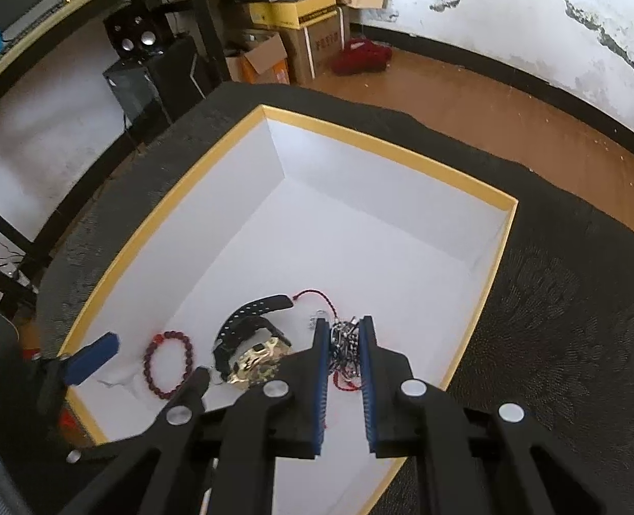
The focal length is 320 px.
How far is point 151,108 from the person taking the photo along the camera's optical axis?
0.906 meters

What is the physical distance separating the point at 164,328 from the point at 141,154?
1.030ft

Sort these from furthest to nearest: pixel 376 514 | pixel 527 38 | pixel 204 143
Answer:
pixel 527 38, pixel 204 143, pixel 376 514

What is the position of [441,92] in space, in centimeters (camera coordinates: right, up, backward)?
(50.5, 69.1, -110.5)

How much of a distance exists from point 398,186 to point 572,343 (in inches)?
9.40

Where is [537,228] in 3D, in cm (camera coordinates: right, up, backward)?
(24.8, 3.2, -29.2)

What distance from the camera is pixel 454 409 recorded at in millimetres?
68

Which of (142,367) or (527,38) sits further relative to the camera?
(527,38)

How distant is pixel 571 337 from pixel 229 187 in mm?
377

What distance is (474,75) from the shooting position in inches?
45.31

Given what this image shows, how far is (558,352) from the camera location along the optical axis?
0.229 metres

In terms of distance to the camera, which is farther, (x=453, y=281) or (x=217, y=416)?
(x=453, y=281)

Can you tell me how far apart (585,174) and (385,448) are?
4.265 feet

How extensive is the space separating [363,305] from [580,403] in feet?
0.809

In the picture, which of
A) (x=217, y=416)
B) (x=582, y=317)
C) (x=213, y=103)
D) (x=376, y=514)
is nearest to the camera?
(x=217, y=416)

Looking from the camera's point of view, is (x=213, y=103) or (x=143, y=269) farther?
(x=213, y=103)

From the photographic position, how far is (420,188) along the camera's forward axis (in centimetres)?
24.1

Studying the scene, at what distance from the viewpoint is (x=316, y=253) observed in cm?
31.2

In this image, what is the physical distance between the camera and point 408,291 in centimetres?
28.0

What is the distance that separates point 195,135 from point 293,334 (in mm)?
349

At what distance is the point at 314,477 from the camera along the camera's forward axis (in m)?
0.217

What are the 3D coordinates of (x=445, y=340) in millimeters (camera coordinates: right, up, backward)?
(111, -73, -251)

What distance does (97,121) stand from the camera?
37.70 inches
